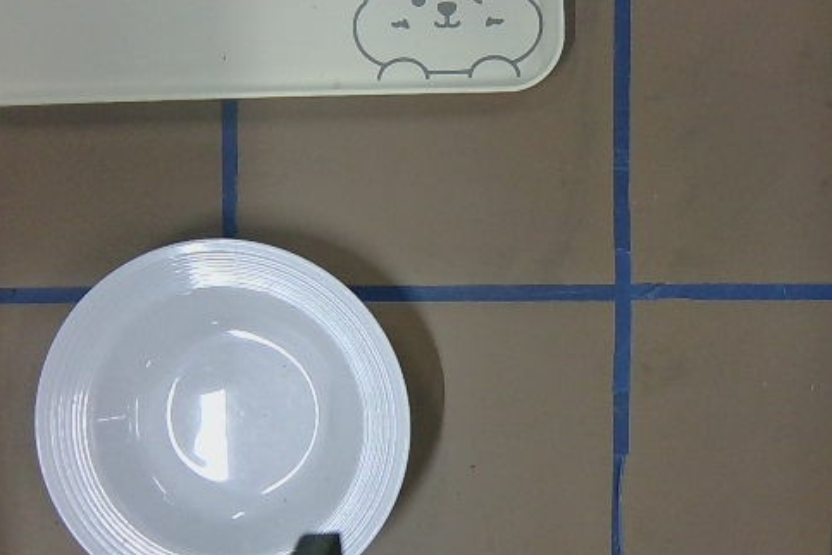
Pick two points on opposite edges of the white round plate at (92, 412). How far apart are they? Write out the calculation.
True size ≈ 22.4 cm
Edge pixels: (52, 501), (388, 342)
Size in the image = √((388 - 52)² + (501 - 342)²) = 372 px
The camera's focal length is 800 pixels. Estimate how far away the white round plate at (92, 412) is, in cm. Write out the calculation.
Distance = focal length · true size / size in the image = 800 · 22.4 / 372 = 48.2 cm
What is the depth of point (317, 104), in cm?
49.6
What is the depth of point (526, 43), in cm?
49.2
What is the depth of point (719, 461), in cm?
50.4
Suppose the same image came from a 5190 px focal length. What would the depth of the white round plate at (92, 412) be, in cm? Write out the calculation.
Distance = focal length · true size / size in the image = 5190 · 22.4 / 372 = 312.5 cm
